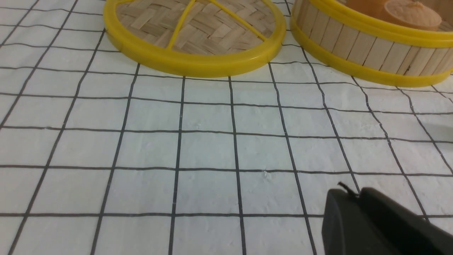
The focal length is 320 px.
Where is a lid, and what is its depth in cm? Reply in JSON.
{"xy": [213, 34], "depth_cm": 35.8}
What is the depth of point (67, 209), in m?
0.226
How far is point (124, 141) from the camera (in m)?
0.274
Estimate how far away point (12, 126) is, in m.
0.271
